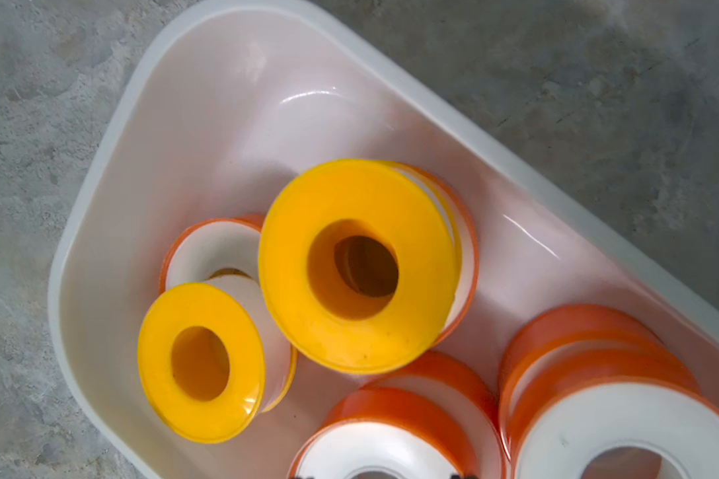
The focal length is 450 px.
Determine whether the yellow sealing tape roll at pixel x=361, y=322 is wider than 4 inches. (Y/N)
N
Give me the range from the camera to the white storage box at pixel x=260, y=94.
7.5 inches
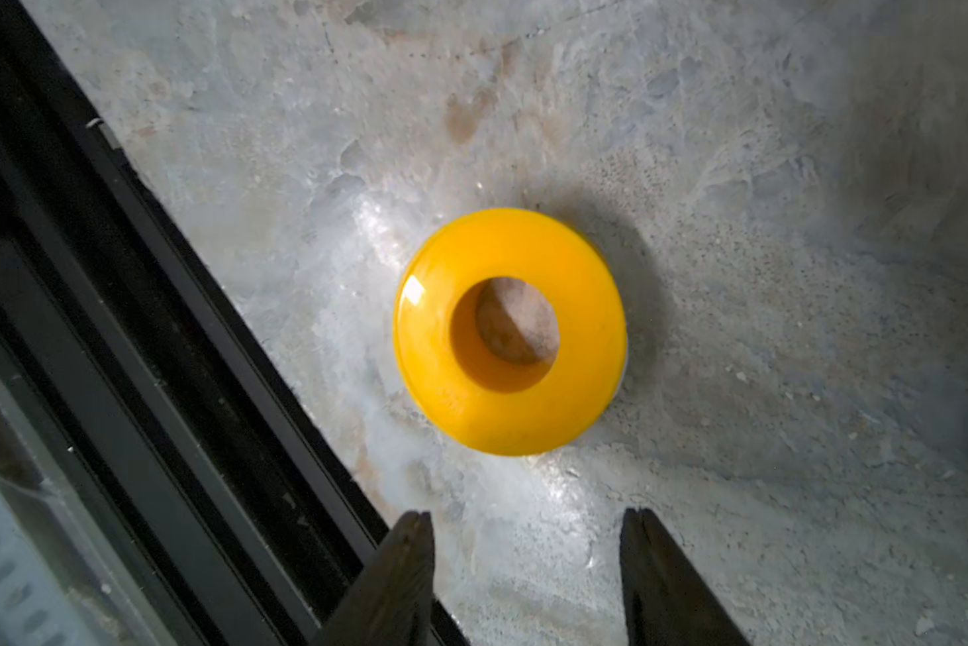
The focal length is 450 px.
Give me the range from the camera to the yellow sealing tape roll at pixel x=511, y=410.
4.4 inches
